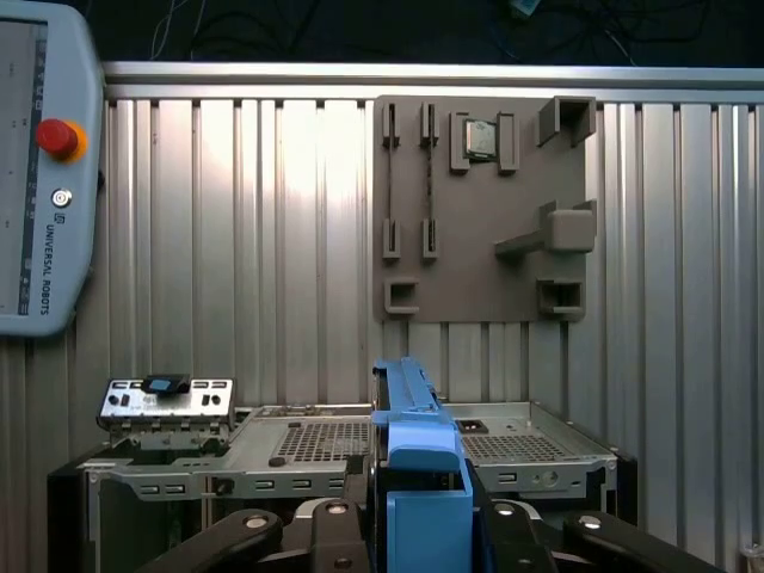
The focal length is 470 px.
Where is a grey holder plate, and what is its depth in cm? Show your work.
Pixel: (442, 271)
Edge pixels: (484, 98), (484, 320)
Size in the image = 320 - 98 = 222 px
Physical size ≈ 21.6 cm
Depth = focal length · physical size / size in the image = 470 · 21.6 / 222 = 45.7 cm
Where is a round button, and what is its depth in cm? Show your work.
Pixel: (56, 137)
Edge pixels: (46, 150), (67, 124)
Size in the image = √((67 - 46)² + (150 - 124)²) = 33 px
Physical size ≈ 2.8 cm
Depth = focal length · physical size / size in the image = 470 · 2.8 / 33 = 39.9 cm
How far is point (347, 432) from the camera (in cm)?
36.4
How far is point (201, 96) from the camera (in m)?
0.456
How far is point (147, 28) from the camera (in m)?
1.290
